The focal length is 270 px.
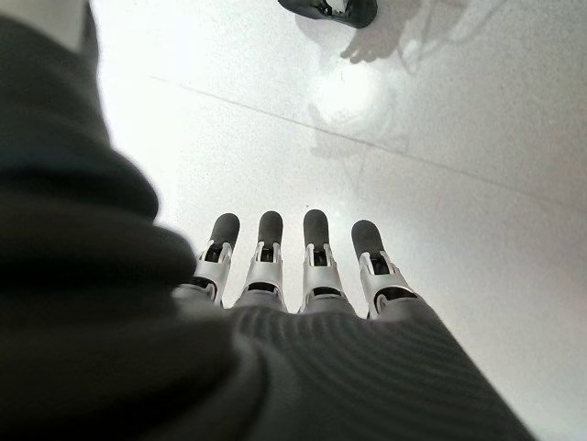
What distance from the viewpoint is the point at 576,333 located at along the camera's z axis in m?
0.460

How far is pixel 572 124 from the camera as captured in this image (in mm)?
342

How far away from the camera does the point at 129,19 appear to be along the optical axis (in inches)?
21.16
